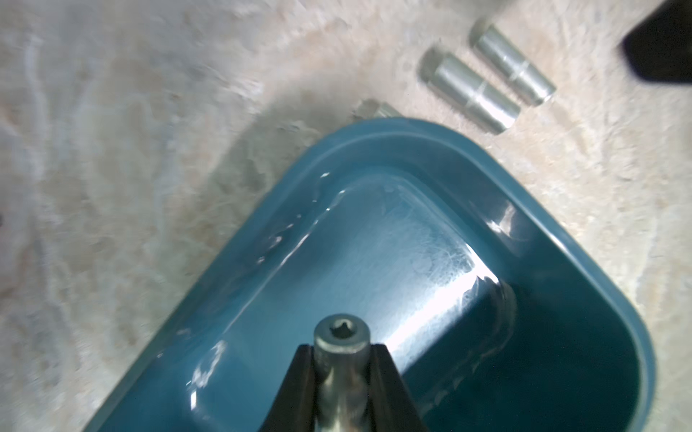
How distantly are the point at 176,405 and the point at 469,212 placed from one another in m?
0.22

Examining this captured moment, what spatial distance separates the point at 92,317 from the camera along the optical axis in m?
0.18

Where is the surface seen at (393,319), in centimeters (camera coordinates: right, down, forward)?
(3.3, 6.1, 15.8)

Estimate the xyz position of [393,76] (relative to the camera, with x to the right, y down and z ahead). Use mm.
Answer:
(29, -77, 139)

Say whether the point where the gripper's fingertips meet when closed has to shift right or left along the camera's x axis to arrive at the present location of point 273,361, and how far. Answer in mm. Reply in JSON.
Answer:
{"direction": "left", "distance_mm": 48}

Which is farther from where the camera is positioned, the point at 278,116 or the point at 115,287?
the point at 115,287

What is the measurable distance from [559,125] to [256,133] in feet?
0.57

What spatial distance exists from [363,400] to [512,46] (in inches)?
6.81

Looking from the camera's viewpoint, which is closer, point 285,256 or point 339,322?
point 339,322

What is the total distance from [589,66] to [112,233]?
0.31 metres

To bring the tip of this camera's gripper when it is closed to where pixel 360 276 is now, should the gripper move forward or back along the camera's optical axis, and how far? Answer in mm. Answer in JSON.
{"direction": "forward", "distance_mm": 60}

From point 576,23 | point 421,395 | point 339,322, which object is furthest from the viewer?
point 421,395

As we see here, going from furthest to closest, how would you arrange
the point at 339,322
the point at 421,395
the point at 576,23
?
the point at 421,395 → the point at 576,23 → the point at 339,322

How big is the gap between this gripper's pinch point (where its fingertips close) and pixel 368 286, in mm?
64

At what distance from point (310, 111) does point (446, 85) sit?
0.08 meters

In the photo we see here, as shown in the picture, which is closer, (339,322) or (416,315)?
(339,322)

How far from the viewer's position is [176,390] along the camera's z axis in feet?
0.54

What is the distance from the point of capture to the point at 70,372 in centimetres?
19.0

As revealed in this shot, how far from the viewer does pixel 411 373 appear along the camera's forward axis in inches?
6.36

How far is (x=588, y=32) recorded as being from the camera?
0.415 ft

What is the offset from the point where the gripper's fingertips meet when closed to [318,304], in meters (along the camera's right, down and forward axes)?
(-0.016, 0.003, 0.066)

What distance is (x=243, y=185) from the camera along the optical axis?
0.516ft

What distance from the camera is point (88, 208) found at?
17.0 centimetres

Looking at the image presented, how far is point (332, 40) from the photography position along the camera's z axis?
0.459 feet

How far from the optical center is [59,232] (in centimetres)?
17.4

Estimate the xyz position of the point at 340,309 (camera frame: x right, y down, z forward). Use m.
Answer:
(-0.001, 0.055, 0.160)
